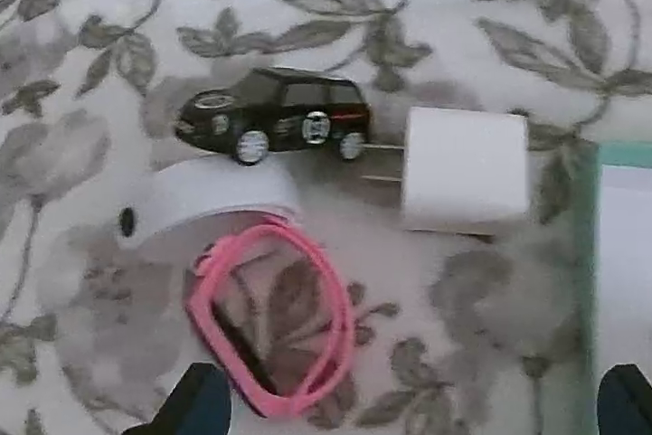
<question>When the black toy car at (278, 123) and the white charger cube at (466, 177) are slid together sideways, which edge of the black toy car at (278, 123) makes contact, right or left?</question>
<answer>right</answer>
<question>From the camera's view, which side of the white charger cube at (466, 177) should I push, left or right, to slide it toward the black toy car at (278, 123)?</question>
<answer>right</answer>
